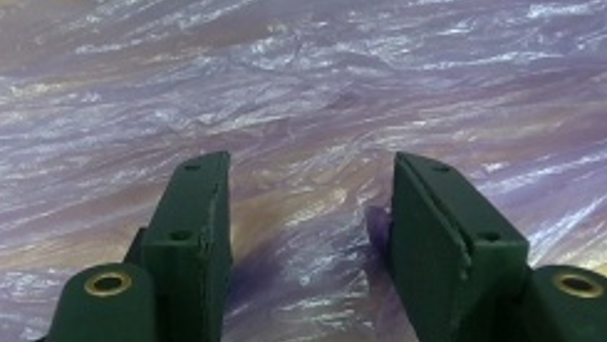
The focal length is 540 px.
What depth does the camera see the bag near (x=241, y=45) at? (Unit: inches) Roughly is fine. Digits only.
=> 5
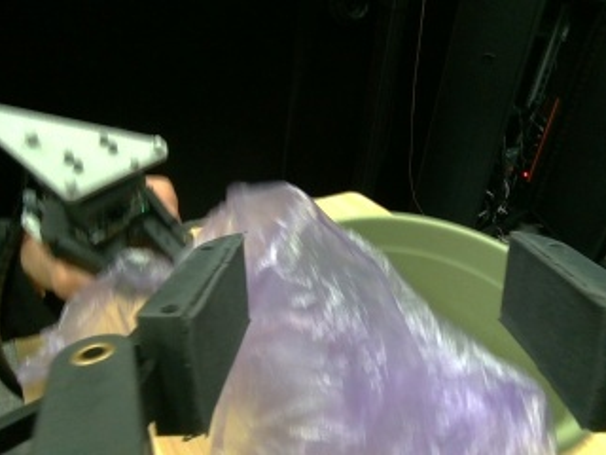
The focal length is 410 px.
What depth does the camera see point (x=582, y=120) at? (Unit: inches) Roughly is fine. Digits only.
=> 66
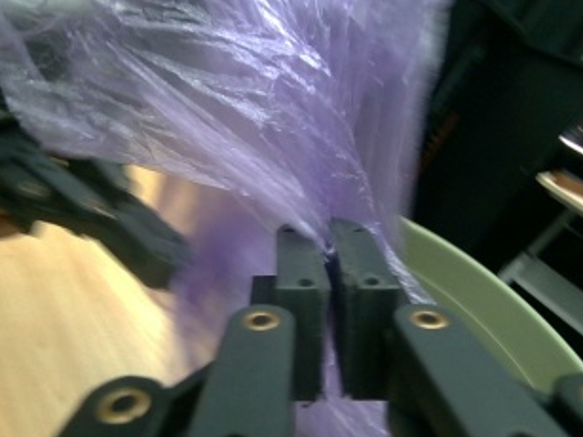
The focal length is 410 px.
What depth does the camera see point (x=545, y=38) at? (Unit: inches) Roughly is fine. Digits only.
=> 69
